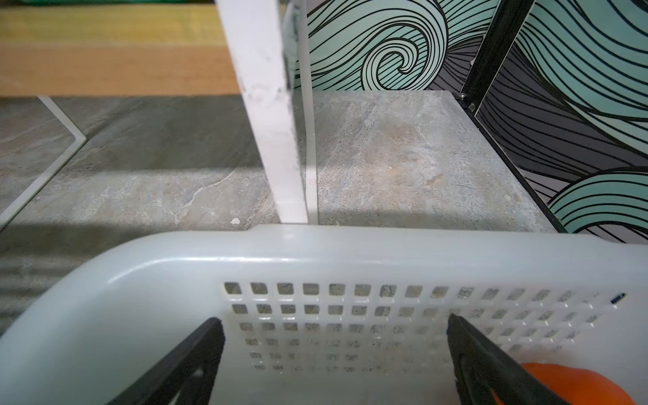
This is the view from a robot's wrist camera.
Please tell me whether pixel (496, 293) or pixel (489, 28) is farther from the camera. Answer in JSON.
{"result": "pixel (489, 28)"}
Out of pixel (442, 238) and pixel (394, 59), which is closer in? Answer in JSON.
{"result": "pixel (442, 238)"}
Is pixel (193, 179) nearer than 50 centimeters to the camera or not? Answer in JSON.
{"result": true}
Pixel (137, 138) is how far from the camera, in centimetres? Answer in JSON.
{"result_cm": 28.9}
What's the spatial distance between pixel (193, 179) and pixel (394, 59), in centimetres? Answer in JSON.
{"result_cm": 35.6}
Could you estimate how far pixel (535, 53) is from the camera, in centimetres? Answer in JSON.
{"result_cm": 31.5}
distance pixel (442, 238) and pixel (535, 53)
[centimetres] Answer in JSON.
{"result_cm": 38.8}
